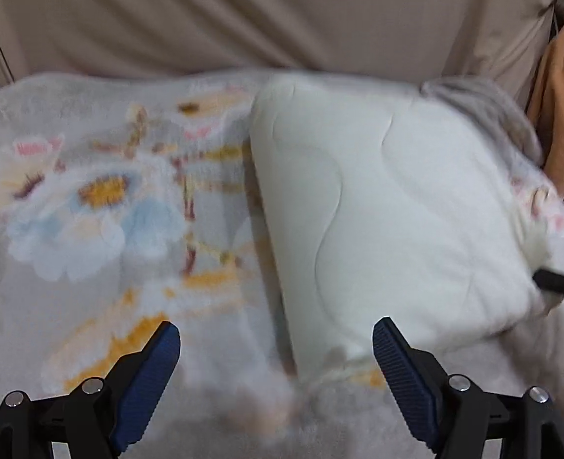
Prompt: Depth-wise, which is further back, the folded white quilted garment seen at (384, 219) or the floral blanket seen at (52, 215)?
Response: the floral blanket

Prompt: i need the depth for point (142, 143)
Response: 382mm

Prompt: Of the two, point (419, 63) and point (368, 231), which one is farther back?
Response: point (419, 63)

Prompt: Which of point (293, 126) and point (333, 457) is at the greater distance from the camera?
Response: point (293, 126)

